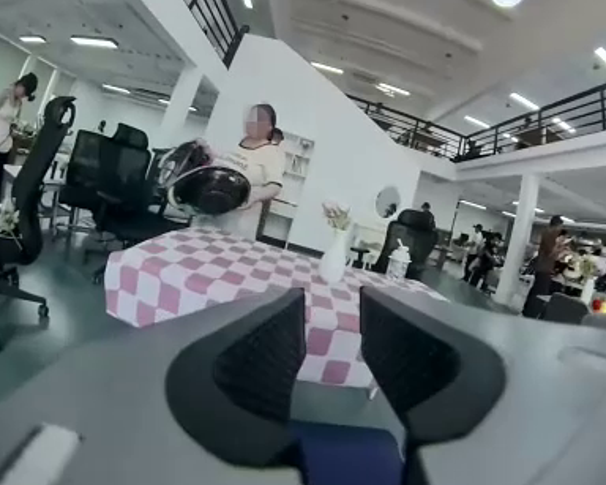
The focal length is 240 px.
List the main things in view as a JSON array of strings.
["gripper", "table", "checkered tablecloth", "vase with flowers", "white cup", "office chairs", "people", "shelf", "railing", "ceiling lights", "pillar"]
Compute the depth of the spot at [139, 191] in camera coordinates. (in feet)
6
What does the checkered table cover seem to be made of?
Fabric or soft plastic
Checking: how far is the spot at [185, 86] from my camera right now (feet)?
9
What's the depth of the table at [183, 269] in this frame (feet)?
2
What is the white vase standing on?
The checkered tablecloth
